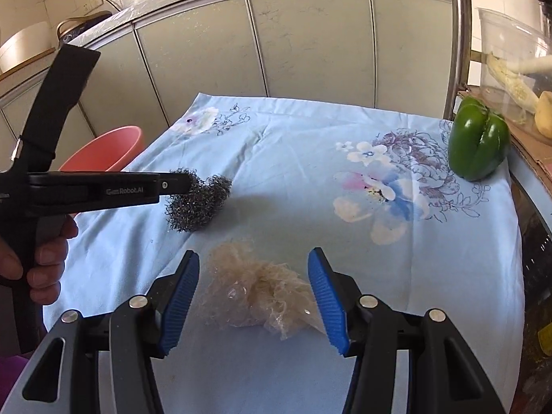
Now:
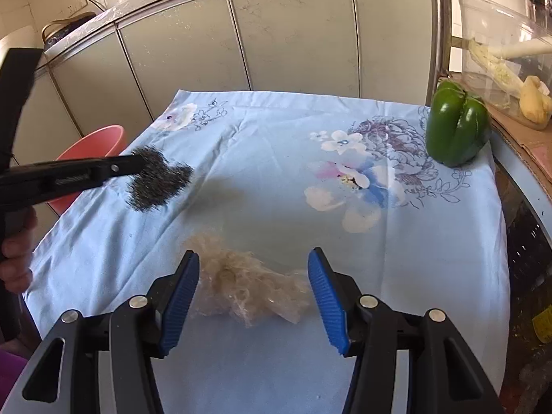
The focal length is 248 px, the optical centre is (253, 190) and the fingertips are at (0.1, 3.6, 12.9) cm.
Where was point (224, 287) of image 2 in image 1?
[260, 299]
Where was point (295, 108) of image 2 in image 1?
[319, 116]
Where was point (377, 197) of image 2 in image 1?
[403, 210]
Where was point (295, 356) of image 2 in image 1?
[327, 367]
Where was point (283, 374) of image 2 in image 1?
[313, 386]
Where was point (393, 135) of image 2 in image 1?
[416, 148]
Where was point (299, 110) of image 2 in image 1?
[323, 119]
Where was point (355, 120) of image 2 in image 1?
[380, 131]
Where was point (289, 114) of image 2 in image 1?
[313, 123]
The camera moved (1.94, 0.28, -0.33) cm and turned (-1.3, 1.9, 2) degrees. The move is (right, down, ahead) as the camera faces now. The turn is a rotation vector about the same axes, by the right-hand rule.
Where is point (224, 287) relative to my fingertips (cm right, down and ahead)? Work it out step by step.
Match in image 1: (260, 299)
Lens distortion: too large to triangulate
Depth ≈ 14.3 cm
Right of the camera ≈ -1.7 cm
Down from the camera ≈ 5.9 cm
From the fingertips = (right, down, depth) - fingertips = (-1.7, 5.9, 14.3) - (0.1, 3.6, 12.9) = (-1.8, 2.3, 1.4) cm
Would the fingertips close on that exact spot? no
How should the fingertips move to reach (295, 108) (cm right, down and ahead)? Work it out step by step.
Match in image 1: (319, 116)
Lens distortion: too large to triangulate
Depth ≈ 33.4 cm
Right of the camera ≈ 6.0 cm
Down from the camera ≈ -11.7 cm
From the fingertips = (right, down, depth) - fingertips = (6.0, -11.7, 33.4) - (0.1, 3.6, 12.9) = (5.9, -15.3, 20.5) cm
Would the fingertips close on that exact spot? no
